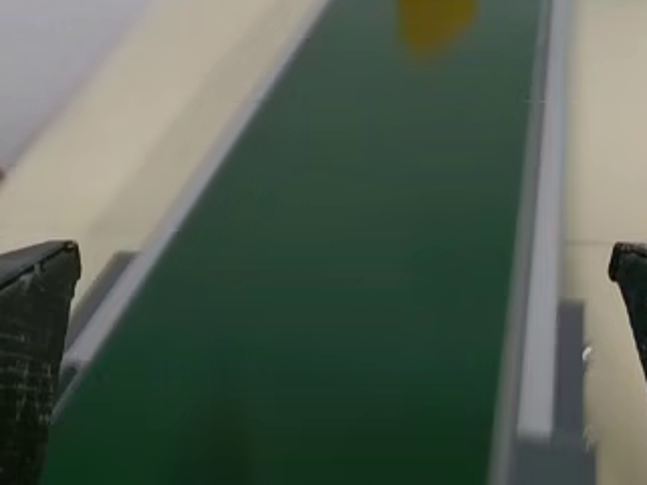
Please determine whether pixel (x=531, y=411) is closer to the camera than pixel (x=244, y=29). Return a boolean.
true
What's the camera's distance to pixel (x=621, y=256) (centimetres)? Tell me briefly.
Roughly 10.4 centimetres from the viewpoint.
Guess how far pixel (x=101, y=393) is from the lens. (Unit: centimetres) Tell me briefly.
Estimated at 15.3 centimetres.
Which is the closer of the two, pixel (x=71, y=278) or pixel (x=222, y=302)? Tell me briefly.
Pixel (x=71, y=278), I think.
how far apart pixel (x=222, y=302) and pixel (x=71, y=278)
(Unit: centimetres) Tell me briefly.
roughly 7.2 centimetres
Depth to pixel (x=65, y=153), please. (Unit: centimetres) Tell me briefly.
Approximately 38.8 centimetres.
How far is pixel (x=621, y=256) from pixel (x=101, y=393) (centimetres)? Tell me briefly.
Around 9.8 centimetres.
